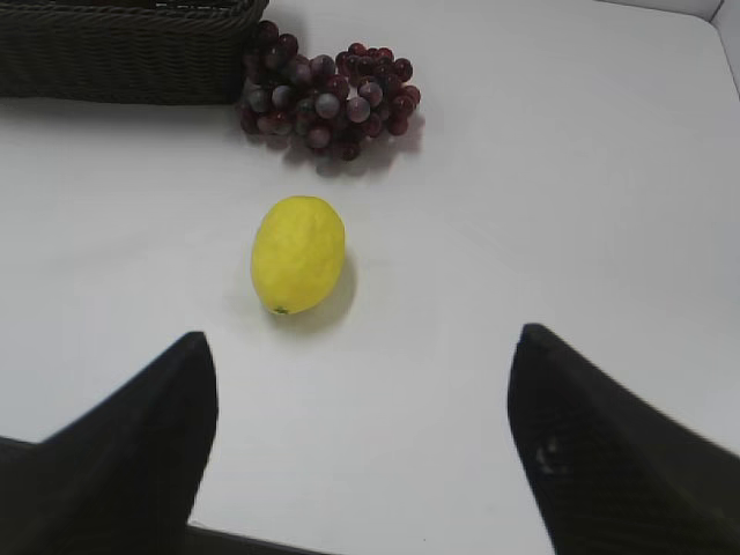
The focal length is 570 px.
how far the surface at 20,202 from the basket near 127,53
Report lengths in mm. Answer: 134
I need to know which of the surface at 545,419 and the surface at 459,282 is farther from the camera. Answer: surface at 459,282
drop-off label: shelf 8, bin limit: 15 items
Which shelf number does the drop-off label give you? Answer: The drop-off label gives shelf 8.
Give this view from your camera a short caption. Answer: Lemon and grapes on a white table
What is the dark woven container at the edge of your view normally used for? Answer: It is normally used for holding or carrying things such as fruit or bread.
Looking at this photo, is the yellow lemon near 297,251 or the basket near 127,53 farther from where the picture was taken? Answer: basket
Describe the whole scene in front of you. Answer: A yellow lemon sits on a white tabletop, with a bunch of dark red grapes behind it. Part of a dark woven basket shows at the top left. Two dark gripper fingers reach in from the bottom corners.
